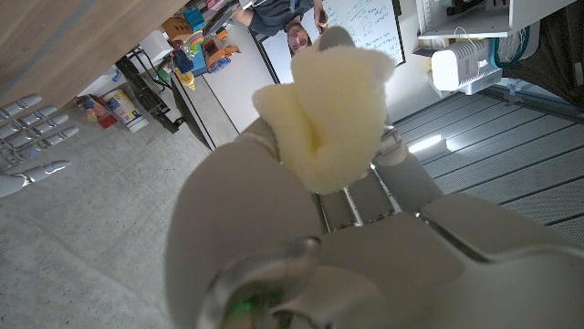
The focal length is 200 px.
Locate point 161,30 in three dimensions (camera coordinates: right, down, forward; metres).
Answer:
(-0.492, -0.496, 0.758)

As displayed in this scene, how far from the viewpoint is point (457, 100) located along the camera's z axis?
88.22 inches

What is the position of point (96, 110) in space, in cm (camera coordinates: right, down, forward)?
(-93.5, -28.1, 96.0)

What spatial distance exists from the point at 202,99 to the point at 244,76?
533mm

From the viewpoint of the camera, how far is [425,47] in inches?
79.48

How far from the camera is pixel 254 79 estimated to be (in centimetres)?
233.6

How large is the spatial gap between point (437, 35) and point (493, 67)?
0.477 meters

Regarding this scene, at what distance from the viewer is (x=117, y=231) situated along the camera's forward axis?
97.1cm

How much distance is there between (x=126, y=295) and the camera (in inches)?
35.66

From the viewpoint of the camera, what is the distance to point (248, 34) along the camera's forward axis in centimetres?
212.3

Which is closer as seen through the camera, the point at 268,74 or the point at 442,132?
the point at 442,132

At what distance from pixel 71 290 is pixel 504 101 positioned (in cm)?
322.1

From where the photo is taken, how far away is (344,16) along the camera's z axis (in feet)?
5.900

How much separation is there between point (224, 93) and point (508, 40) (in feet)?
8.351

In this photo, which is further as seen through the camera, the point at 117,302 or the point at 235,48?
the point at 235,48

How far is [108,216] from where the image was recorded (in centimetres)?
96.5

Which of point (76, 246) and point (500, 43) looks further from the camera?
point (500, 43)
